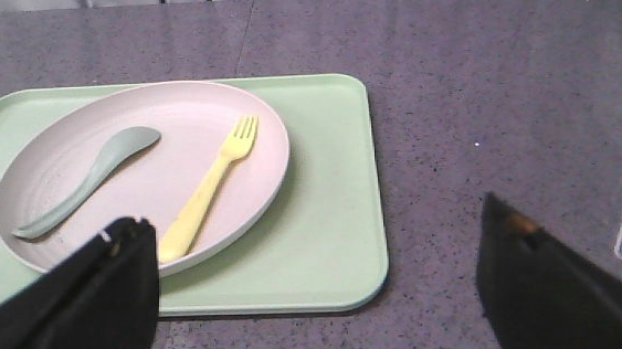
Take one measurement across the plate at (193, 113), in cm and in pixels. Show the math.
True span ≈ 22.1 cm
Opposite edges: (6, 172), (281, 182)
Span in pixels = sqrt((281 - 6)^2 + (182 - 172)^2) = 275 px
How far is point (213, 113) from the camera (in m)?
0.510
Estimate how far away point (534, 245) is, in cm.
9.3
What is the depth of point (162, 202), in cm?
43.0
